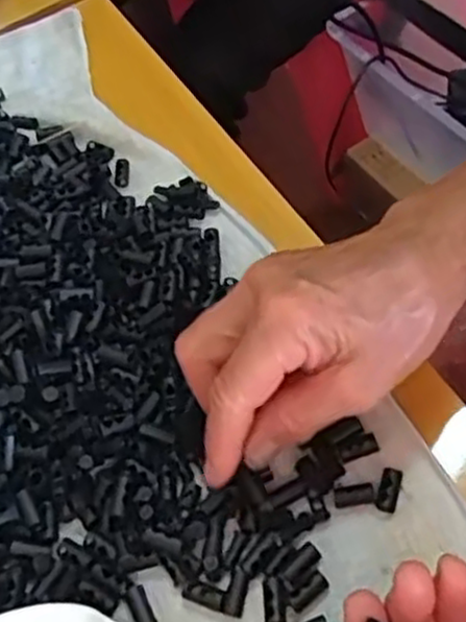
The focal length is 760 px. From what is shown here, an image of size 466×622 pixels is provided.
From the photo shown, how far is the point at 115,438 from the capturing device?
1.223ft

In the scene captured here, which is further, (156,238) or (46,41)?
(46,41)

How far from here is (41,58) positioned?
22.55 inches

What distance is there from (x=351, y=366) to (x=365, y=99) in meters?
0.58

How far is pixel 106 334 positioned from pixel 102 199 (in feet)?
0.35

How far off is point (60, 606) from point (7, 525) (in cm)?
5.3

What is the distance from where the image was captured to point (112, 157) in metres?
0.50

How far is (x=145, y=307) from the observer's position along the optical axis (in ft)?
1.35

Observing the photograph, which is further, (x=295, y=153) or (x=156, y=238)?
(x=295, y=153)

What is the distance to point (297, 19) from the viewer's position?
34.97 inches

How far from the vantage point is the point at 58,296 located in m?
0.41

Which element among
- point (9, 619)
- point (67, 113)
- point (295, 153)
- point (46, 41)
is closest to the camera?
point (9, 619)

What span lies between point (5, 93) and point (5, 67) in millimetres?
31

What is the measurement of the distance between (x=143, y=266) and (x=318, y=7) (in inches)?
23.42

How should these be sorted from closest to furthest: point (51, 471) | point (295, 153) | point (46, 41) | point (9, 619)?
point (9, 619) → point (51, 471) → point (46, 41) → point (295, 153)

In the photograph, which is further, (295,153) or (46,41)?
(295,153)

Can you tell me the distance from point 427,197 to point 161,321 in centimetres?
15.3

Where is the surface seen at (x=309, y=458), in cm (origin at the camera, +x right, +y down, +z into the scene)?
(3.6, 6.8, 36.4)

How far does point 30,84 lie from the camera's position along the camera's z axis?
0.56 m

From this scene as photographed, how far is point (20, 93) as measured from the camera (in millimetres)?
551

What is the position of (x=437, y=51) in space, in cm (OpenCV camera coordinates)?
(22.5, -28.5, 81.0)

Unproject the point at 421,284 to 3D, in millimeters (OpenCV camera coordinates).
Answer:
(78, -11, 311)

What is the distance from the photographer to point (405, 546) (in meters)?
0.34
